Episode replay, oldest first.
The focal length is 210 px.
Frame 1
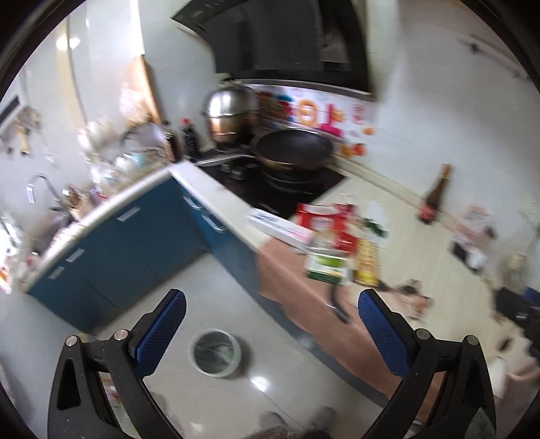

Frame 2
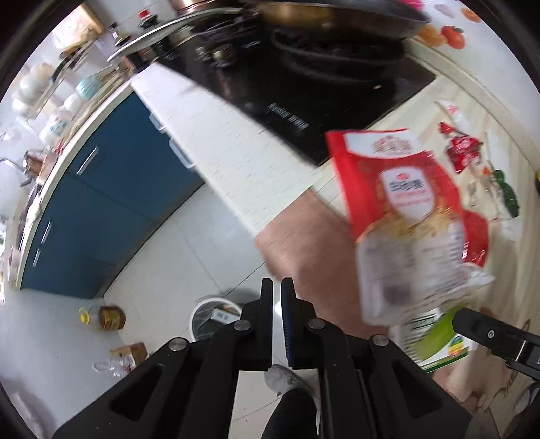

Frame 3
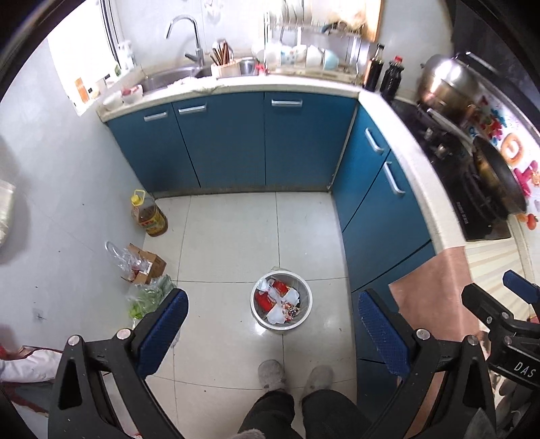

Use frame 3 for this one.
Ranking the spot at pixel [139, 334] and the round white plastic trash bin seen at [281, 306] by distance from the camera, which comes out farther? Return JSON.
{"value": "round white plastic trash bin seen at [281, 306]"}
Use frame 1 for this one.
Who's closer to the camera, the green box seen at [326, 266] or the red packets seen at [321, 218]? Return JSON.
{"value": "green box"}
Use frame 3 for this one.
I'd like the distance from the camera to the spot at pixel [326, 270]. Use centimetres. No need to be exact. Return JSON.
{"value_cm": 112}
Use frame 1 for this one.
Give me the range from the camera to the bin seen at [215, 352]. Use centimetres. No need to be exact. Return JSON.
{"value_cm": 93}
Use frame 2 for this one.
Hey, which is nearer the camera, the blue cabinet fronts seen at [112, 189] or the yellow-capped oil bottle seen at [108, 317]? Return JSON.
{"value": "blue cabinet fronts"}
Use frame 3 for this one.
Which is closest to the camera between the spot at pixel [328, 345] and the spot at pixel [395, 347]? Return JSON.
{"value": "spot at pixel [395, 347]"}
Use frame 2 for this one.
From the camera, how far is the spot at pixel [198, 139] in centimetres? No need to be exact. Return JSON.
{"value_cm": 28}
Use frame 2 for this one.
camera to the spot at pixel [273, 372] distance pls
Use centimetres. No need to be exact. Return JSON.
{"value_cm": 82}
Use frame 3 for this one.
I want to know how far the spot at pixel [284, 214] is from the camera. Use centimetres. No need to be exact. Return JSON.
{"value_cm": 129}
